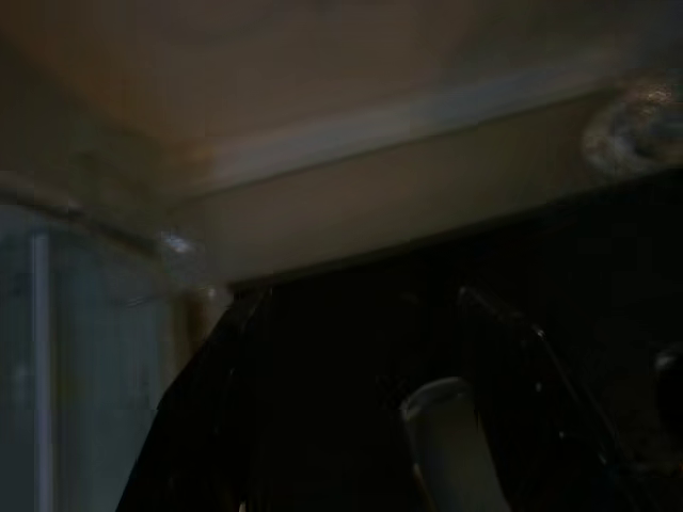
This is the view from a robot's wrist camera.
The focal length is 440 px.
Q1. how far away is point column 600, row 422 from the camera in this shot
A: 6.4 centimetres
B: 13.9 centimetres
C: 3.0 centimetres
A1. A

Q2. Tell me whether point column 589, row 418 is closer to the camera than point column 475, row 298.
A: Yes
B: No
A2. A

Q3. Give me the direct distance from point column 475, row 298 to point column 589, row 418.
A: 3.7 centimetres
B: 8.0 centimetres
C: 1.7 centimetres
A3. A

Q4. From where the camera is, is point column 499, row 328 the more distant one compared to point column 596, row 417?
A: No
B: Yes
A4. B

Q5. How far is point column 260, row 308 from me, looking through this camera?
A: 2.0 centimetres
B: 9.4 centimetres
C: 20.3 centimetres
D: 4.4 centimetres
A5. B

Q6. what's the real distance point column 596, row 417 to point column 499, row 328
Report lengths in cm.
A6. 2.4 centimetres.

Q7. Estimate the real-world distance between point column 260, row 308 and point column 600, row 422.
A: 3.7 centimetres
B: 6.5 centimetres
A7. B

